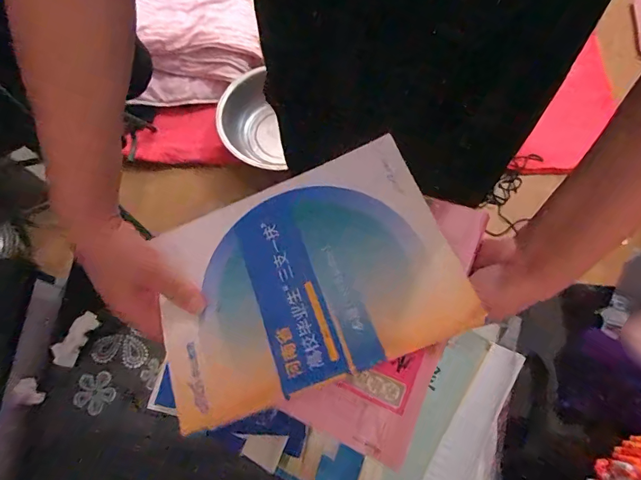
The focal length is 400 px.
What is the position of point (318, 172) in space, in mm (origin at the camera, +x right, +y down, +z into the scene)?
(-2, -64, 383)

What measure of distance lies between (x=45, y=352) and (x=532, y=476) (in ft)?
2.611

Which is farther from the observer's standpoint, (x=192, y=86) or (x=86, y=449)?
(x=192, y=86)

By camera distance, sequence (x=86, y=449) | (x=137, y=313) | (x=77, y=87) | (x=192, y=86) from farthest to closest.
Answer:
(x=192, y=86), (x=86, y=449), (x=137, y=313), (x=77, y=87)

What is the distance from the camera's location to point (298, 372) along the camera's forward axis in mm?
325

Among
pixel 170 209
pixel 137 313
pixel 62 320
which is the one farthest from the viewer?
pixel 170 209

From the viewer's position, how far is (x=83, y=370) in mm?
641

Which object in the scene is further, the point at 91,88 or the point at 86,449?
the point at 86,449

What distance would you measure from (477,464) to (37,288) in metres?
0.715

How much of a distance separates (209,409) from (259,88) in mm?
1209

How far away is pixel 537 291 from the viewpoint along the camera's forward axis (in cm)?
33.5

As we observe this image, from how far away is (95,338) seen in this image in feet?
2.165

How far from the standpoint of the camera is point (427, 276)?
1.124 ft

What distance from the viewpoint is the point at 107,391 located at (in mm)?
632

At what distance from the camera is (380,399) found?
34.2 centimetres

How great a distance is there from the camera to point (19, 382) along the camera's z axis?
0.615 m

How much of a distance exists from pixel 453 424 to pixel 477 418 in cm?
3.2

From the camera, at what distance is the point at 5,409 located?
59.7 centimetres

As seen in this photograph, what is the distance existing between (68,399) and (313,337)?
50.4 cm

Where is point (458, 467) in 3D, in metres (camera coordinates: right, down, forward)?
(0.179, 0.296, 0.522)

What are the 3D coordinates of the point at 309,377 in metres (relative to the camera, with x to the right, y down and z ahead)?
(-0.009, 0.110, 0.322)

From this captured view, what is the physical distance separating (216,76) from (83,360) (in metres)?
0.961

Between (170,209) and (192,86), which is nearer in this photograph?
(170,209)
